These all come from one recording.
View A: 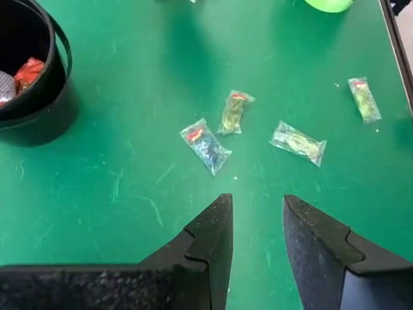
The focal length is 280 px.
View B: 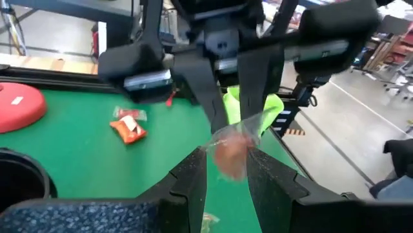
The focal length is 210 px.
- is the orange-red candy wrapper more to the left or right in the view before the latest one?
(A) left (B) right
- A
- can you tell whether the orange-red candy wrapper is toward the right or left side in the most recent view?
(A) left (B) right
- A
